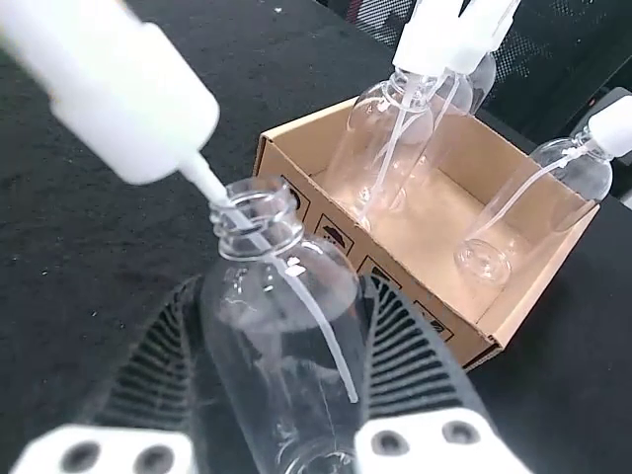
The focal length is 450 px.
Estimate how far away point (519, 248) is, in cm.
28.4
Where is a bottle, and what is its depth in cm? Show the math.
Location: (565, 180)
Opposite edges: (525, 160), (579, 219)
Size in the image = sqrt((579 - 525)**2 + (219 - 160)**2) = 80 px
Actual size ~ 4.1 cm
Depth = focal length * actual size / size in the image = 450 * 4.1 / 80 = 23.1 cm
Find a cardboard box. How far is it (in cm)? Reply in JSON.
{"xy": [450, 188], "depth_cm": 33.0}
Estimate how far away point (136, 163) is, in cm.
9.8
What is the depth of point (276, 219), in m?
0.110
